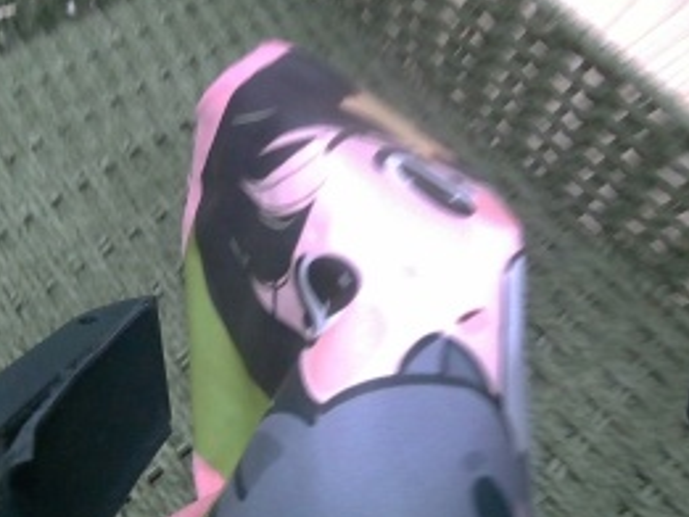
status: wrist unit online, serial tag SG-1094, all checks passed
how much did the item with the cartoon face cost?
i can't tell what it cost from a photo.
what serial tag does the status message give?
the serial tag is SG-1094.
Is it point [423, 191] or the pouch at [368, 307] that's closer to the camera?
the pouch at [368, 307]
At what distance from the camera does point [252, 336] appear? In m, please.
approximately 0.138 metres
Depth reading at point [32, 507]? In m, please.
approximately 0.062 metres
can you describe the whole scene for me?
an item printed with an anime-style face, with dark hair and pink and green areas, lies on a dark green woven surface. a dark gripper-like part pokes in at the lower left, and there's a pale patch in the top right corner. the image is a bit blurry.
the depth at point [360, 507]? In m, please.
approximately 0.082 metres
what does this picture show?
it shows a colorful item with an anime-style character printed on it, resting on a green woven surface.
